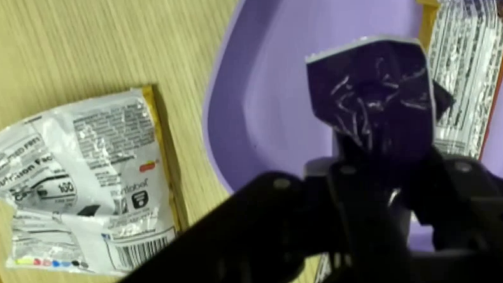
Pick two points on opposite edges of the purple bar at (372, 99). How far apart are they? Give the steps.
Real size ≈ 3.5 cm
Endpoints: (365, 42), (381, 159)
Apparent size = √((381 - 365)² + (159 - 42)²) = 118 px
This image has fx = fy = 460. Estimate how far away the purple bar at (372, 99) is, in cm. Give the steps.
Distance from the camera = focal length · real size / apparent size = 460 · 3.5 / 118 = 13.6 cm
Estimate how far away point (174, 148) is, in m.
0.292
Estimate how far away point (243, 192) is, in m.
0.117
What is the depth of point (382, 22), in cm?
24.9
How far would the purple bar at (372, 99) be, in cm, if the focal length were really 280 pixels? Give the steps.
Distance from the camera = focal length · real size / apparent size = 280 · 3.5 / 118 = 8.3 cm
